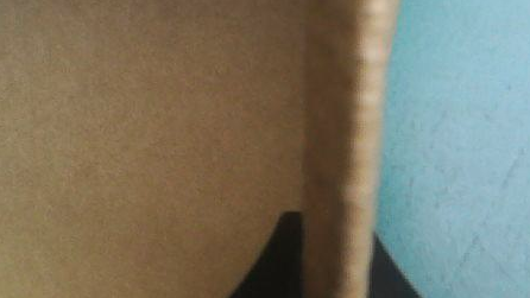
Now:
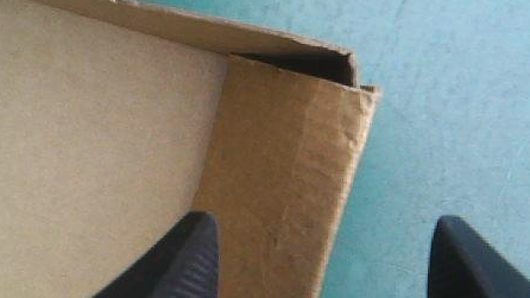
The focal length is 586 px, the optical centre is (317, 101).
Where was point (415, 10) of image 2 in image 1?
[518, 183]
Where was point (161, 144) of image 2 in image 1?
hidden
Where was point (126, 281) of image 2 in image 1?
on the gripper
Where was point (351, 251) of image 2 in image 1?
out of view
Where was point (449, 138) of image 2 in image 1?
out of view
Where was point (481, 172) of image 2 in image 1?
out of view
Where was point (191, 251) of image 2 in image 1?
on the gripper
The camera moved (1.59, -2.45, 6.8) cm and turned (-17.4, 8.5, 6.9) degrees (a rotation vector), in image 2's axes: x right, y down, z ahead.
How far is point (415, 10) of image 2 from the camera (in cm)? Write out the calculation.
Match in image 1: (518, 183)
Lens distortion: small
With the camera's turn undone = (518, 183) rotated by (17.4, -8.5, -6.9) degrees = (423, -15)
Parallax in y = -15 - 10 = -25 px
Pixels from centre = -15 - 101 = -116 px
Depth = (focal length × move down - pixels from centre × move ahead) / parallax = (586 × (-2.45) - (-116) × 6.8) / (-25) = (-1435.7 - (-788.8)) / (-25) = -646.9 / (-25) = 25.9 cm
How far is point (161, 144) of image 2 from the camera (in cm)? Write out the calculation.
Match in image 1: hidden, so can't triangulate
Estimated depth ≈ 25.4 cm
